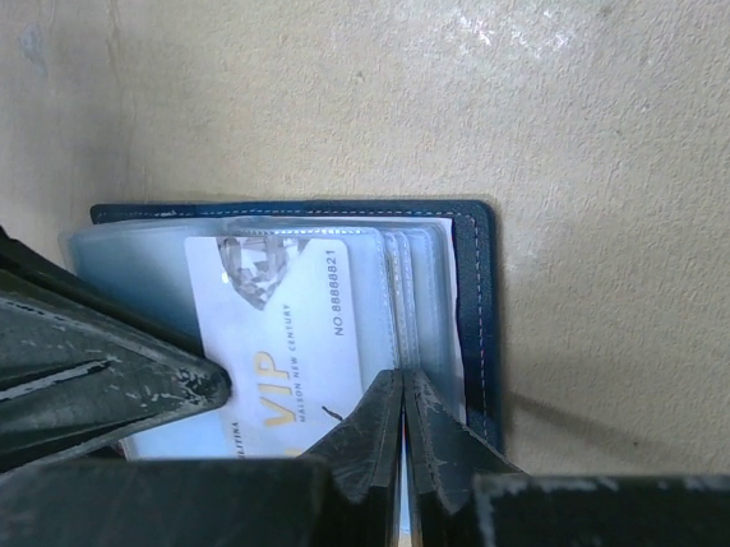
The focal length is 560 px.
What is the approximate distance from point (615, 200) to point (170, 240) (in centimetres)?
12.8

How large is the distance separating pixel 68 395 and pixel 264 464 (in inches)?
6.12

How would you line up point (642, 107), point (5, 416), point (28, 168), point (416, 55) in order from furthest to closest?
point (28, 168) > point (5, 416) > point (416, 55) > point (642, 107)

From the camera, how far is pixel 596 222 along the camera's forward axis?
0.120 meters

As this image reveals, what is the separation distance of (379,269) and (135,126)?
0.369 ft

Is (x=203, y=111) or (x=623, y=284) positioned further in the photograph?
(x=203, y=111)

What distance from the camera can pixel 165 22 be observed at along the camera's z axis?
0.178 metres

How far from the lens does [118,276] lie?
19.2 centimetres

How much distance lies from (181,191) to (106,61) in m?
0.051

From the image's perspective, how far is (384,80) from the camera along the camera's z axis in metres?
0.140

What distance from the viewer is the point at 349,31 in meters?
0.142

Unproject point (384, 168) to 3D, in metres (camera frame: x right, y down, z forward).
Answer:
(0.006, -0.028, 0.148)

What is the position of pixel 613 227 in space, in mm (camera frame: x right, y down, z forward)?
(55, -10, 119)

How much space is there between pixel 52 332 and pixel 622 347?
150 mm

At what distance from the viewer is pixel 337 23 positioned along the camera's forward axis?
5.65 inches

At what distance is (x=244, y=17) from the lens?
0.160 metres

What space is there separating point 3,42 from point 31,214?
0.234ft

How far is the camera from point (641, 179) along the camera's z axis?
113 millimetres

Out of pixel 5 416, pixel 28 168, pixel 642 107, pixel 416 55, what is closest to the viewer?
pixel 642 107

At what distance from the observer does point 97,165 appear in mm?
220

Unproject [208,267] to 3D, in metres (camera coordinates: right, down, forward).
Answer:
(-0.046, -0.002, 0.168)

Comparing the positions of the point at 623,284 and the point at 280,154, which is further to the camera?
the point at 280,154

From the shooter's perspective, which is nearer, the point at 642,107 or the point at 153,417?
the point at 642,107
